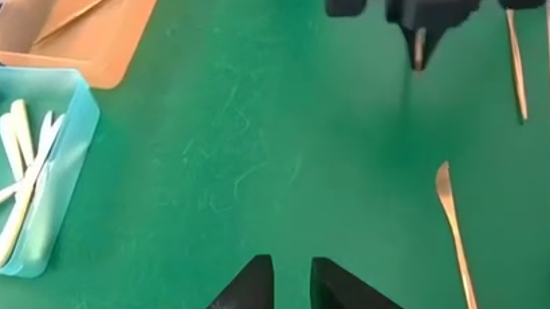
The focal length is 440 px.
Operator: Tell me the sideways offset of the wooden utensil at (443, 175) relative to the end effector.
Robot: Just about 192 millimeters right.
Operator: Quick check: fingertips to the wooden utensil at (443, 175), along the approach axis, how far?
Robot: That'd be 346 millimeters.
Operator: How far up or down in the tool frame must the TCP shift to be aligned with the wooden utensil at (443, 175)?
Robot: Shift 78 millimeters down.
